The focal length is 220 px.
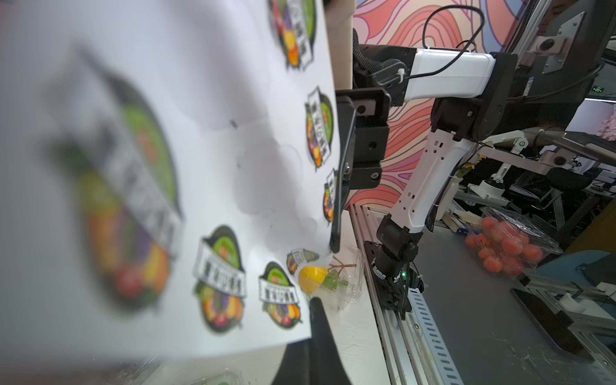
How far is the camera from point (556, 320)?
0.534 m

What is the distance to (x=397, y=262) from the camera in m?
0.495

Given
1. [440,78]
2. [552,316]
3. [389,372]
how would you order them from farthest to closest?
[552,316], [389,372], [440,78]

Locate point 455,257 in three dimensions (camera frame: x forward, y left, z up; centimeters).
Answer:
(67.7, -45.8, -20.2)

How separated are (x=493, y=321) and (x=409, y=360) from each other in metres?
0.275

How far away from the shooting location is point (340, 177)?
10.8cm

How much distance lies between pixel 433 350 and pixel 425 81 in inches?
17.55

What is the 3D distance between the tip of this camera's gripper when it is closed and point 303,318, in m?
0.021

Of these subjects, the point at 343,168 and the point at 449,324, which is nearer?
the point at 343,168

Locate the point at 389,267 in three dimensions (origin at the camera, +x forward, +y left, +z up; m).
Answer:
(0.506, -0.189, -0.174)

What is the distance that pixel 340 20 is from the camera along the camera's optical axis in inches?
4.13

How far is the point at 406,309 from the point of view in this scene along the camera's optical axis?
46.1 cm

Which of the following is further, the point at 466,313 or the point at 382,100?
the point at 466,313

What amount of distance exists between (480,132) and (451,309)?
381 mm

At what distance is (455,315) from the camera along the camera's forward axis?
1.600 ft

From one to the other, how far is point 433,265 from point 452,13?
65.8 centimetres

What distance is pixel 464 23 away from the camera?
0.597 m

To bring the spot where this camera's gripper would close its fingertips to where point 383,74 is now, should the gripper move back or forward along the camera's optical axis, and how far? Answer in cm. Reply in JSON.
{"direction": "forward", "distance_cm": 13.3}

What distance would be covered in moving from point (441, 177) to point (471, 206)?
3.254ft

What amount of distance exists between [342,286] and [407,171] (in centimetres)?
50.0

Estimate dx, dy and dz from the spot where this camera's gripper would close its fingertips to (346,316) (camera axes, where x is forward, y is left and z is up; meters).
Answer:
(0.332, -0.072, -0.187)

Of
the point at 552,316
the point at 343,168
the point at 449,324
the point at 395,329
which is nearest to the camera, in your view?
the point at 343,168

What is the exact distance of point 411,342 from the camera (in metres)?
0.411

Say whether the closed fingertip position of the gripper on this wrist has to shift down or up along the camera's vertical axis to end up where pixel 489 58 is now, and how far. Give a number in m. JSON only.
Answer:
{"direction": "up", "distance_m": 0.232}

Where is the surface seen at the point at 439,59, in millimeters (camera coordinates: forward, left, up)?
(284, -171, 159)

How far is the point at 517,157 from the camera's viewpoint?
0.660 m

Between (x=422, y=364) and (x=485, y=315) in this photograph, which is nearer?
(x=422, y=364)
